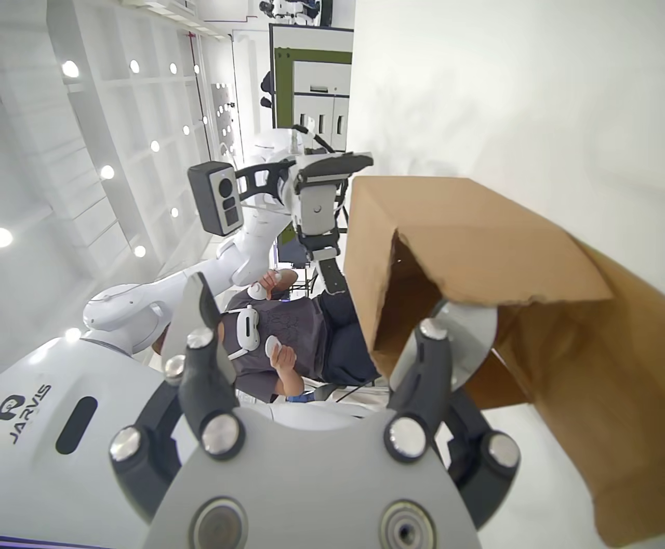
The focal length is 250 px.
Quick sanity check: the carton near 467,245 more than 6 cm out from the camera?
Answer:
Yes
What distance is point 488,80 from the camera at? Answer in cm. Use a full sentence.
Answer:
The camera depth at point 488,80 is 13.2 cm.
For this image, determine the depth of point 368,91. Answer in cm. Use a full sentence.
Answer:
In this image, the depth of point 368,91 is roughly 37.5 cm.
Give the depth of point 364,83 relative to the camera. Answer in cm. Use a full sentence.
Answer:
Point 364,83 is at a depth of 39.5 cm.
